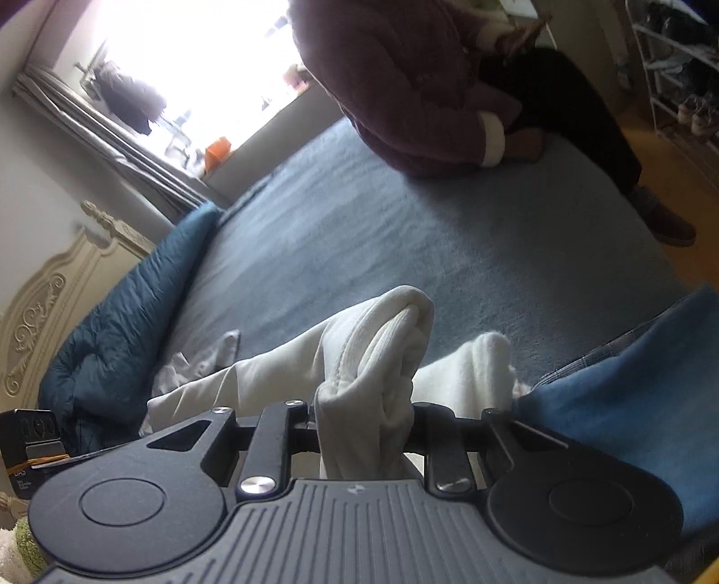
The distance between the lens and the spot at x=273, y=29 is 161.1 centimeters.
Comparing the spot at x=176, y=81 and the spot at x=454, y=72, the more distant object is the spot at x=176, y=81.
The picture puts the spot at x=509, y=207 at a depth of 49.2 centimeters.
